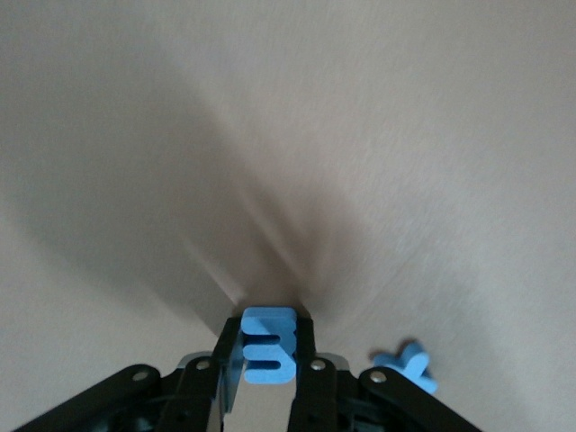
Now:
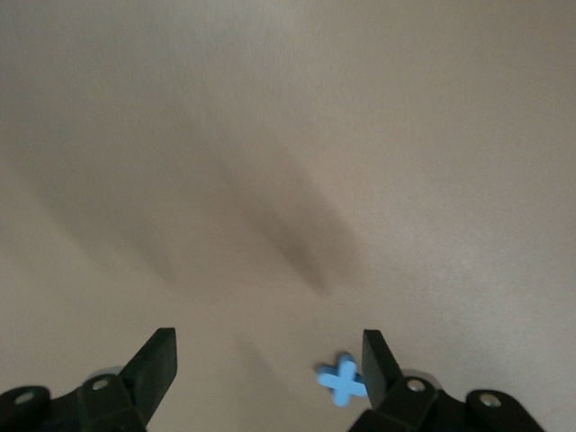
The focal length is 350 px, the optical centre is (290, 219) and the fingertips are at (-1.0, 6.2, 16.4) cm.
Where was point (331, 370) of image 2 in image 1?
[392, 360]
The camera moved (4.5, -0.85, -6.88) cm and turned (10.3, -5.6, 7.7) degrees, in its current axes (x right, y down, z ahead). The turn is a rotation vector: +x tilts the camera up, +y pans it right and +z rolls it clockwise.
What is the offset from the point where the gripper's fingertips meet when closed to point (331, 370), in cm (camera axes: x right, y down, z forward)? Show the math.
Same point in image 1: (392, 360)
Lens distortion: small
Without the rotation = (392, 360) rotated by (-10.3, 5.6, -7.7) degrees = (467, 427)
Disparity in x = 467 - 331 = 136 px
Pixels from centre = 467 - 290 = 177 px
Depth = (focal length * move right - pixels from centre * move ahead) / disparity = (350 * 4.5 - 177 * (-6.88)) / 136 = (1575 - (-1217.76)) / 136 = 2792.76 / 136 = 20.5 cm
Right of the camera = (x - centre x) * depth / focal length = (331 - 290) * 20.5 / 350 = 2.4 cm
Down from the camera = (y - centre y) * depth / focal length = (370 - 219) * 20.5 / 350 = 8.8 cm
Offset = (right, down, depth) - fingertips = (2.4, 8.8, 20.5) - (-1.0, 6.2, 16.4) = (3.4, 2.6, 4.1) cm
Is that point where the fingertips would close? no
